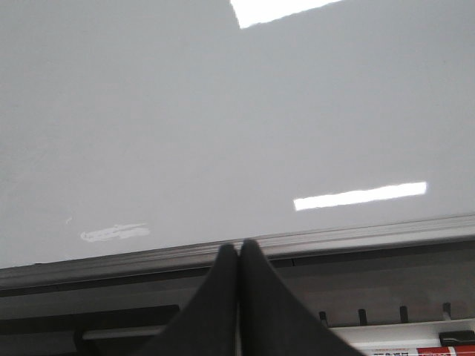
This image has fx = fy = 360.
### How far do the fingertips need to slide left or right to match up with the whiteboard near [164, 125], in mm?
Left: 72 millimetres

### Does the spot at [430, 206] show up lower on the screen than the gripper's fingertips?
No

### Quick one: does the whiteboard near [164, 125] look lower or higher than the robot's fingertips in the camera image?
Higher

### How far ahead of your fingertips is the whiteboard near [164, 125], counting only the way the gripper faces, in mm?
Roughly 254 millimetres

